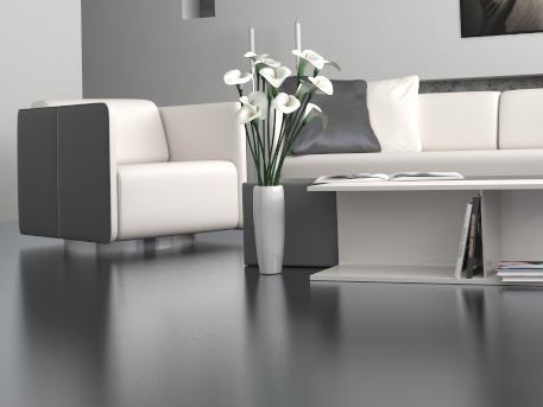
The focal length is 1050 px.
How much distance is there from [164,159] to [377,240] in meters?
1.89

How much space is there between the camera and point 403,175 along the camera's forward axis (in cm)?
386

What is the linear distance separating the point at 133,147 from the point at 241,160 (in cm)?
62

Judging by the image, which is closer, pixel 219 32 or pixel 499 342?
pixel 499 342

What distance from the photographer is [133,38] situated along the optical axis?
887 centimetres

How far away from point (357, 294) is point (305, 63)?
895 mm

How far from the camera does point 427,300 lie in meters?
3.08

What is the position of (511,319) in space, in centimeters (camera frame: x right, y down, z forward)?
(62, 30, 274)

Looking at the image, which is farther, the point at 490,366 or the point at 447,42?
the point at 447,42

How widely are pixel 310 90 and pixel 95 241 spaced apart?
4.99 ft

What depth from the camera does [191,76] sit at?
28.4 feet

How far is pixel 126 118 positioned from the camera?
530 cm

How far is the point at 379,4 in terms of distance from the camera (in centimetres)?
787

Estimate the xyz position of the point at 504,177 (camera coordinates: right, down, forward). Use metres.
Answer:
(0.84, -0.09, 3.76)

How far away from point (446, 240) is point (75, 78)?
169 inches

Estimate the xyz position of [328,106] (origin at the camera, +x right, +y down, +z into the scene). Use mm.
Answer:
(315, -537, 5755)

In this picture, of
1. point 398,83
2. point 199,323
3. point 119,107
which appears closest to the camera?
point 199,323

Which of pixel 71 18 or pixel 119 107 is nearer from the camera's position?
pixel 119 107

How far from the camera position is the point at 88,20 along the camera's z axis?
29.7 ft

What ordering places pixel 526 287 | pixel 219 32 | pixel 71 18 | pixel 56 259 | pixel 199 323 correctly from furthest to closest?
pixel 219 32 → pixel 71 18 → pixel 56 259 → pixel 526 287 → pixel 199 323

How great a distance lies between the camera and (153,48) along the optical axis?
28.8 ft

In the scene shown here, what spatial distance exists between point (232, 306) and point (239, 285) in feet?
1.42

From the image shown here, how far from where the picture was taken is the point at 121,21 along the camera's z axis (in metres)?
8.91
